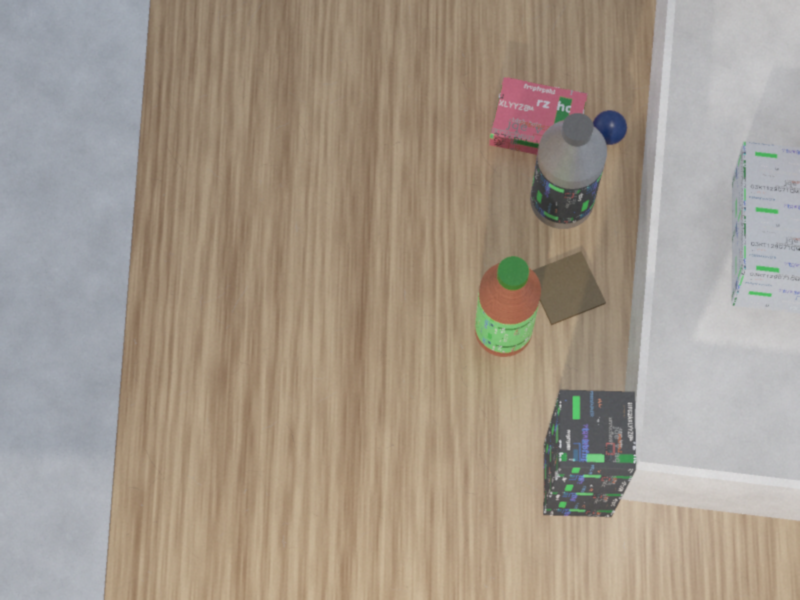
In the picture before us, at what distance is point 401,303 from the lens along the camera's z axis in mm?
1761

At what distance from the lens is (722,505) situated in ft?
5.454

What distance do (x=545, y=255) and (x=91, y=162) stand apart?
1190 mm

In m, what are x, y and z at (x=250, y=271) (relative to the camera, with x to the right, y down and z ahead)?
(-0.157, -0.030, 1.774)

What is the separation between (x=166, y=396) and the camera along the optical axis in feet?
5.666

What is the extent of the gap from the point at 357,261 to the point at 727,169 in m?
0.410

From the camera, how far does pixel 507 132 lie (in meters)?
1.797

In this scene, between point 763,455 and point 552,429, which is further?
point 763,455

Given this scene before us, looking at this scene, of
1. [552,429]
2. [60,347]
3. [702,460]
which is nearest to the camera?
[552,429]

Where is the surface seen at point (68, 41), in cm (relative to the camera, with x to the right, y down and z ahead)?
(-55.7, -43.4, 283.1)

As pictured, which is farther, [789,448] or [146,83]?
[146,83]

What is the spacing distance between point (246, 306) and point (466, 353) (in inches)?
9.25

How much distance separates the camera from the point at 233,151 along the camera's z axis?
1.822 metres

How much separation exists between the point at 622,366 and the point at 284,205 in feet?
1.300

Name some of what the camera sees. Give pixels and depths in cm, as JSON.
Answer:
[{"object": "bottle", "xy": [507, 307], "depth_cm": 161.9}]

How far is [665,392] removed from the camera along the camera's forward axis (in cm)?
172.4

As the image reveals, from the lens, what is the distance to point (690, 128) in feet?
5.991

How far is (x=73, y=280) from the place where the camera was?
2.684 meters
